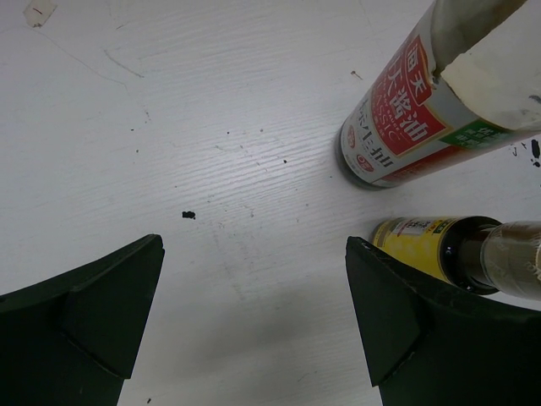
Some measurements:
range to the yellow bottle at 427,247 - 6.6 in
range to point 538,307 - 10.0 in
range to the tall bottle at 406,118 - 5.5 in
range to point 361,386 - 9.7 in
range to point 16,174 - 10.3 in
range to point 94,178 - 10.3 in
